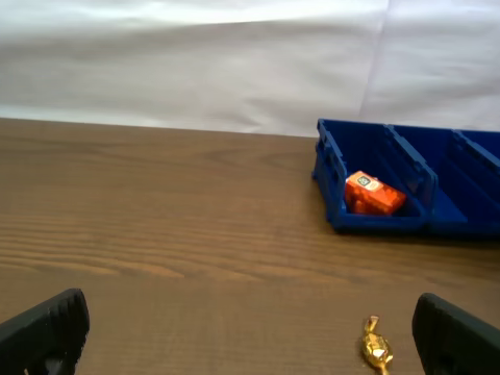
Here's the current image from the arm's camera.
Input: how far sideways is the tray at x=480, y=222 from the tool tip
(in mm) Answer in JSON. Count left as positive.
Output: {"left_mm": -245}
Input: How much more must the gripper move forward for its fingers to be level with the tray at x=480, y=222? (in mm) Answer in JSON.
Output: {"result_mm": 259}
